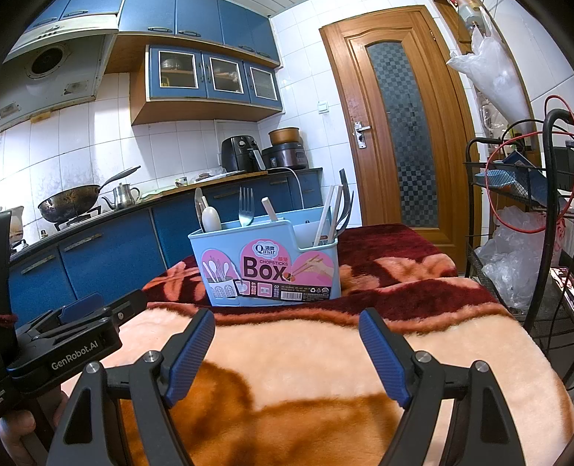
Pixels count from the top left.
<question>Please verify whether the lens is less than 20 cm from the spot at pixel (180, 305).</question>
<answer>nope</answer>
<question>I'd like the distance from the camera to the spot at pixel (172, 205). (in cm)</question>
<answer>79.4 cm</answer>
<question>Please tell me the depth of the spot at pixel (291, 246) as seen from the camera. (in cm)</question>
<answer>25.7 cm</answer>
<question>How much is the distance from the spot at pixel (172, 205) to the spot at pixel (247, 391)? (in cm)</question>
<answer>80.1 cm</answer>
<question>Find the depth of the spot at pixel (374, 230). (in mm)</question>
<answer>516 mm</answer>
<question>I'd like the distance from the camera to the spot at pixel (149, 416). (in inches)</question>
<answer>1.5 in</answer>
